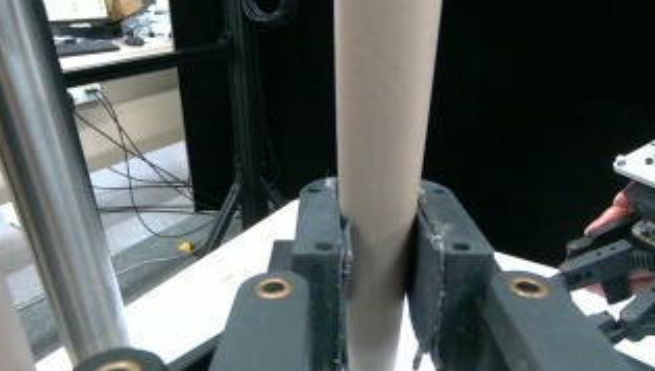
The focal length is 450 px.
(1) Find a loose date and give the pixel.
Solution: not found
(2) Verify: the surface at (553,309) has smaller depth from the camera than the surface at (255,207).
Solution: yes
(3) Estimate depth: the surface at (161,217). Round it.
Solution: 195 cm
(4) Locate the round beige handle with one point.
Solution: (380,121)
